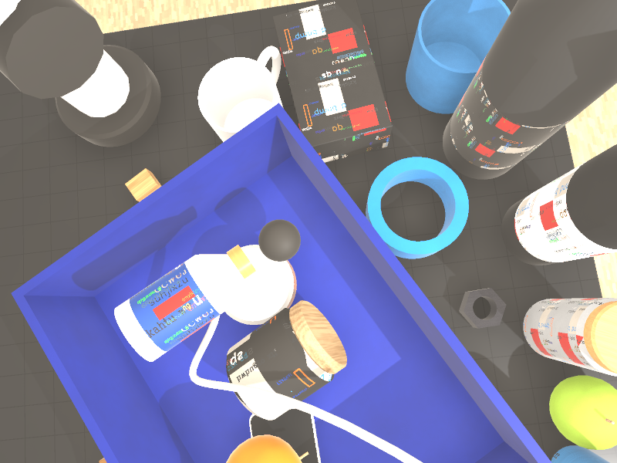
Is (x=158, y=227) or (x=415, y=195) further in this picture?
(x=415, y=195)

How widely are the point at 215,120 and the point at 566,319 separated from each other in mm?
400

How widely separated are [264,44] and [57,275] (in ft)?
1.164

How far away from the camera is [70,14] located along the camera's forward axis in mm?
375

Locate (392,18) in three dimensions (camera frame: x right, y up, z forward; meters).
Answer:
(0.102, 0.260, 0.550)

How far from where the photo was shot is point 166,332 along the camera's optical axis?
14.99 inches

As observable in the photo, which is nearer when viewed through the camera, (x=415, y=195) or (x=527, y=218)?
(x=527, y=218)

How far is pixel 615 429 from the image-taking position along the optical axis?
40.5 cm

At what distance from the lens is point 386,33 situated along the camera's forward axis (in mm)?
547

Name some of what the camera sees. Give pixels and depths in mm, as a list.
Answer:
- block (143, 184): 524 mm
- nut (493, 302): 473 mm
- bottle (182, 302): 381 mm

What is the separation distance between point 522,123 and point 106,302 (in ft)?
1.534

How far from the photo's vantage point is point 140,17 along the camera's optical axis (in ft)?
5.208

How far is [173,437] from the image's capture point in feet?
1.582

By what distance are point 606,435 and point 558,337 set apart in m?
0.102

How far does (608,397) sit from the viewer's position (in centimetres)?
41.3

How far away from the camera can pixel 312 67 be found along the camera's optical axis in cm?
48.1

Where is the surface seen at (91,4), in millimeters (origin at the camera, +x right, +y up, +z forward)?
(-777, 813, 1612)

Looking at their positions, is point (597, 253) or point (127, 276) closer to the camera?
point (597, 253)
